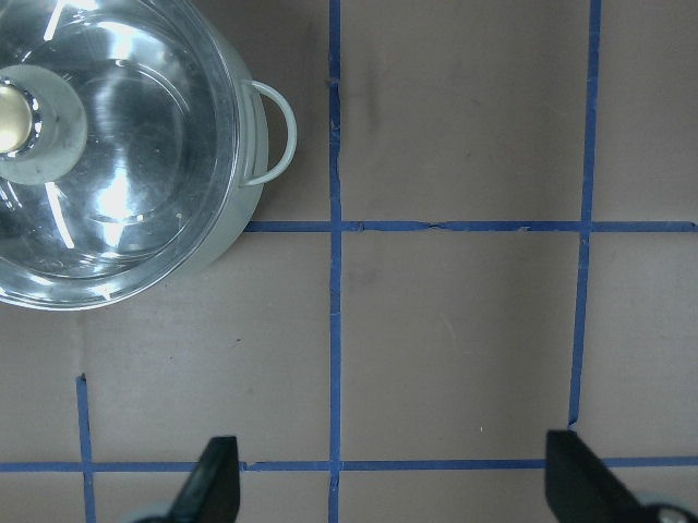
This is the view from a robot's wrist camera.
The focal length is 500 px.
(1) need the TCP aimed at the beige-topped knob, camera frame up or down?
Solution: up
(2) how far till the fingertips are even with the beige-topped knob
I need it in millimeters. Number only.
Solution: 124
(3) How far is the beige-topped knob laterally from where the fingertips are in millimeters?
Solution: 194 to the left
